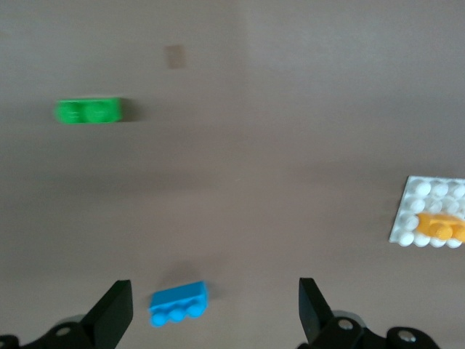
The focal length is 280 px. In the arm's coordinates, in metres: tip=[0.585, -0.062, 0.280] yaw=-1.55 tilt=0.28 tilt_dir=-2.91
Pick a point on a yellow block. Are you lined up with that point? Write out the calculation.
Yellow block: pixel (443, 227)
Going straight down, the gripper lands at: (215, 152)
Offset right in the picture ≈ 0.358 m
Offset up in the picture ≈ -0.124 m
Picture right, in the arm's axes = (cos(yaw), sin(yaw)) = (cos(-1.55), sin(-1.55)) = (0.021, -1.000)
Picture up, in the arm's axes = (-sin(yaw), cos(yaw)) = (1.000, 0.021)
Move = offset right × picture right + offset up × picture up = 0.358 × (0.021, -1.000) + (-0.124) × (1.000, 0.021) = (-0.116, -0.361) m
Target = tip + move = (0.585, -0.062) + (-0.116, -0.361) = (0.469, -0.423) m
Distance to move = √((-0.116)² + (-0.361)²) = 0.379 m
Lined up (within 0.02 m)? 0.379 ≥ 0.02, so no
